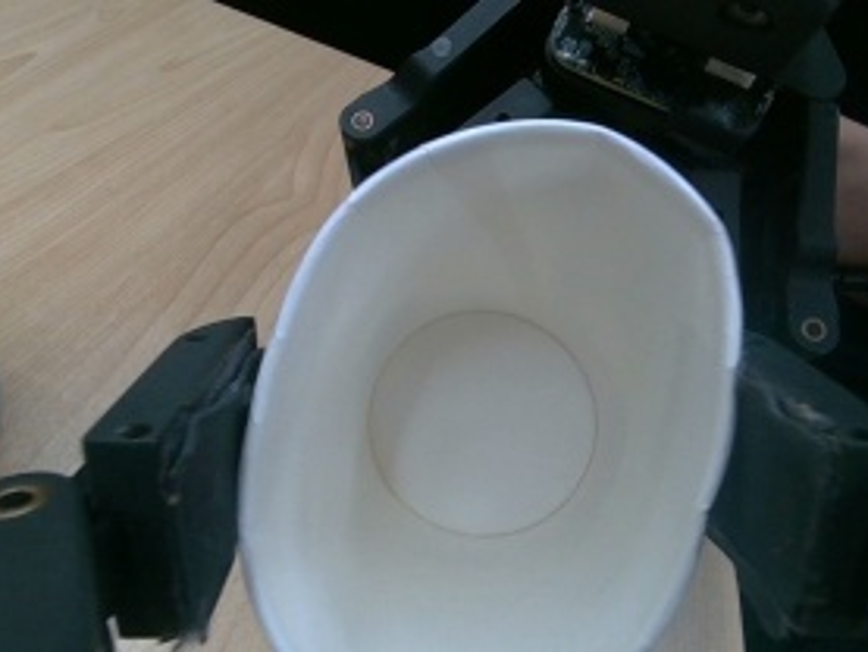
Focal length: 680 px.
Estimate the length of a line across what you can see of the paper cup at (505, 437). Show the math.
True size ≈ 6.3 cm
Edge pixels: (252, 412), (726, 459)
Size in the image = √((726 − 252)² + (459 − 412)²) = 476 px
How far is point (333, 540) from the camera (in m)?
0.104
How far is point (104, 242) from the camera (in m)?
0.271
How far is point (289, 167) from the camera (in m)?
0.346
